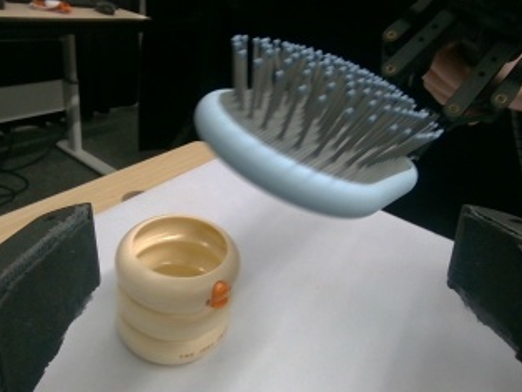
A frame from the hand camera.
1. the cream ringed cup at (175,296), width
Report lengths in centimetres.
Looks like 9.2 cm.
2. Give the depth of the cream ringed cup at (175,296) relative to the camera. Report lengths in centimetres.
I'd say 26.1 cm.
